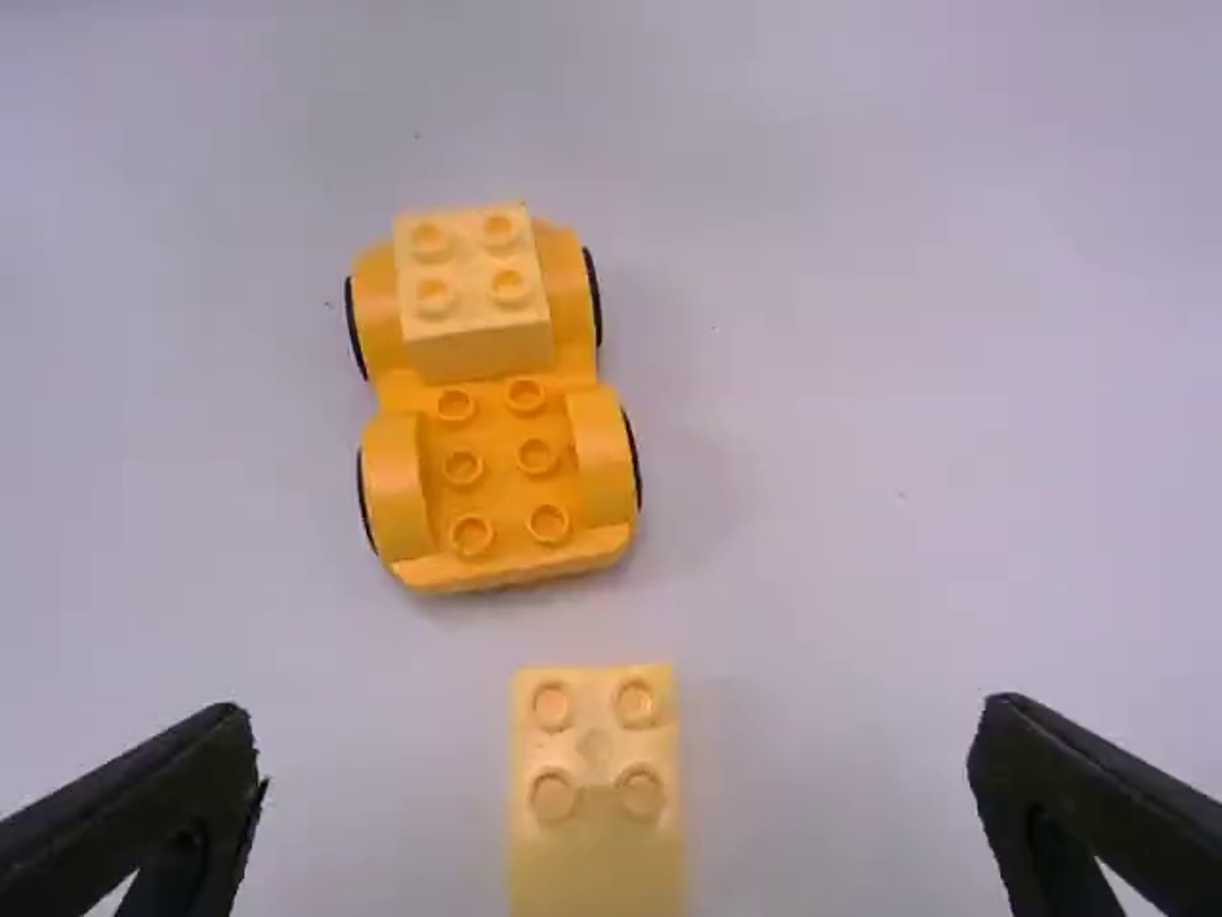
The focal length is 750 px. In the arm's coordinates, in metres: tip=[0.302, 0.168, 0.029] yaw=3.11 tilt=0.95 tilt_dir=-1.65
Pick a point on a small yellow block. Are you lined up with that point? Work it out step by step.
Small yellow block: pixel (596, 830)
Where the gripper would land if lowered vertically: (603, 782)
Offset right in the picture: about -0.002 m
Offset up in the picture: about -0.008 m
Picture right, in the arm's axes = (cos(yaw), sin(yaw)) = (cos(3.11), sin(3.11)) = (-1.000, 0.032)
Picture up, in the arm's axes = (-sin(yaw), cos(yaw)) = (-0.032, -1.000)
Move = offset right * picture right + offset up * picture up = -0.002 * (-1.000, 0.032) + (-0.008) * (-0.032, -1.000) = (0.002, 0.008) m
Target = tip + move = (0.302, 0.168) + (0.002, 0.008) = (0.304, 0.176) m
Distance to move = sqrt(0.002^2 + 0.008^2) = 0.008 m
Lined up (within 0.02 m)? 0.008 < 0.02, so yes
